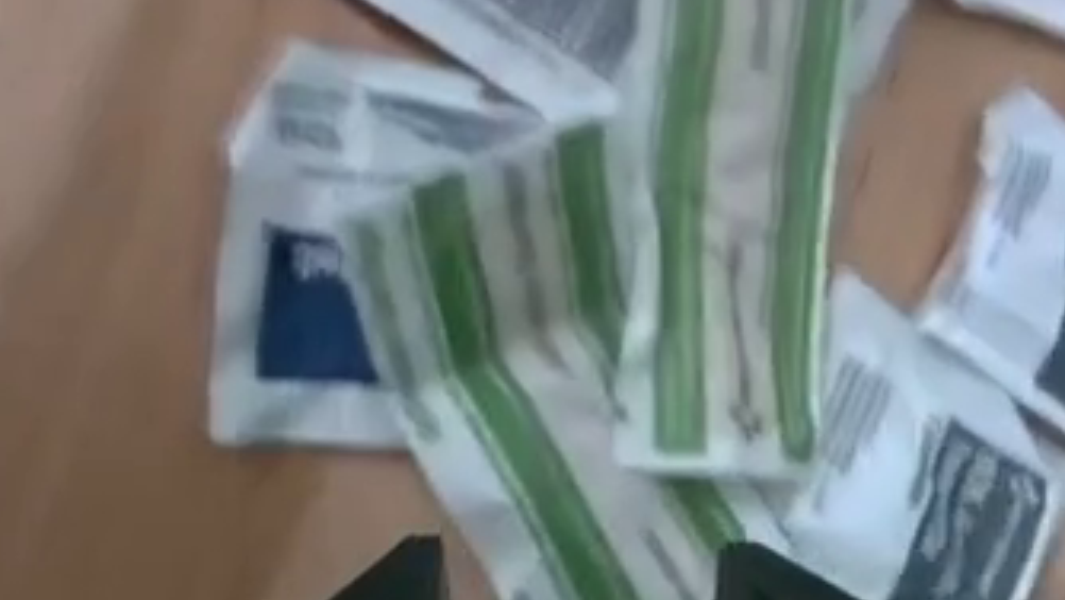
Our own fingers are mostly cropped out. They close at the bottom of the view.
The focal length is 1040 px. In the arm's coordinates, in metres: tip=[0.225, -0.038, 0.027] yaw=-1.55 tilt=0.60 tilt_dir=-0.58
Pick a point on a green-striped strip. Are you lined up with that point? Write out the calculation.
Green-striped strip: at (556, 525)
Going straight down, the gripper lands at: (520, 591)
Offset right in the picture ≈ 0.004 m
Offset up in the picture ≈ 0.008 m
Picture right, in the arm's axes = (cos(yaw), sin(yaw)) = (cos(-1.55), sin(-1.55)) = (0.021, -1.000)
Picture up, in the arm's axes = (-sin(yaw), cos(yaw)) = (1.000, 0.021)
Move = offset right × picture right + offset up × picture up = 0.004 × (0.021, -1.000) + 0.008 × (1.000, 0.021) = (0.008, -0.004) m
Goal = tip + move = (0.225, -0.038) + (0.008, -0.004) = (0.233, -0.042) m
Length of the move = √(0.008² + (-0.004)²) = 0.009 m
Lined up (within 0.02 m)? 0.009 < 0.02, so yes
